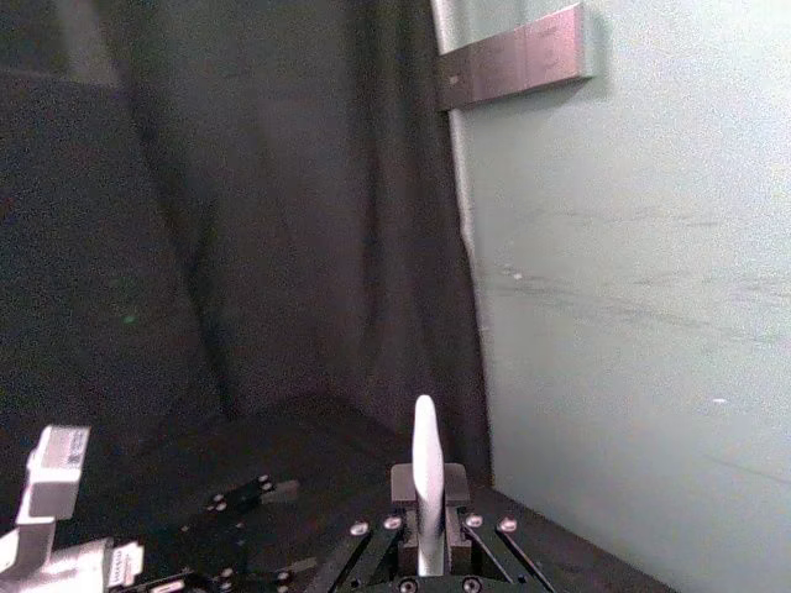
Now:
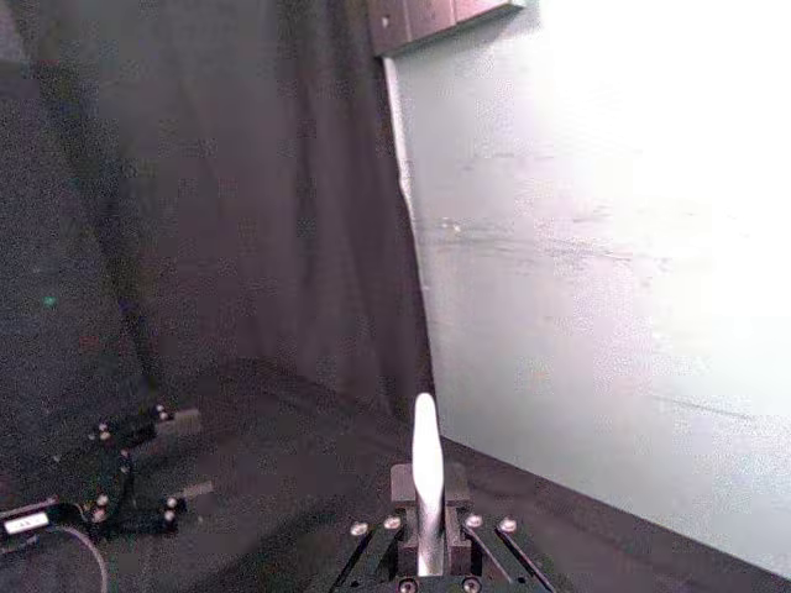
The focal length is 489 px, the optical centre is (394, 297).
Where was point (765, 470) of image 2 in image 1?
out of view
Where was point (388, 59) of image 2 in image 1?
[454, 114]
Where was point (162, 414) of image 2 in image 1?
[266, 485]
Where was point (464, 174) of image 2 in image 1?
[526, 227]
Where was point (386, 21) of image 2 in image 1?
[453, 79]
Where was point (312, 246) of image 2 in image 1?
[377, 288]
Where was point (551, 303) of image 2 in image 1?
[610, 357]
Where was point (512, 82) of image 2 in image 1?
[578, 145]
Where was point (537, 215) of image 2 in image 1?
[598, 273]
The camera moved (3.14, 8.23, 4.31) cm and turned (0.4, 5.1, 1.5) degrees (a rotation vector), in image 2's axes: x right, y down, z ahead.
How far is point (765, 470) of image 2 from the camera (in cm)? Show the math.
Match in image 1: out of view, so can't triangulate
Estimated depth ≈ 58.9 cm
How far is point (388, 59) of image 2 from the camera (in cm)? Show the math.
Match in image 1: (454, 114)
Lens distortion: small
With the camera's turn undone = (454, 114) rotated by (-0.4, -5.1, -1.5) degrees = (405, 118)
Disparity in y = 118 - 59 = 59 px
Pixels from centre = 118 - 297 = -179 px
Depth = (focal length · move down - pixels from centre · move ahead) / disparity = (489 · 8.23 - (-179) · 4.31) / 59 = (4024.47 - (-771.49)) / 59 = 4795.96 / 59 = 81.3 cm
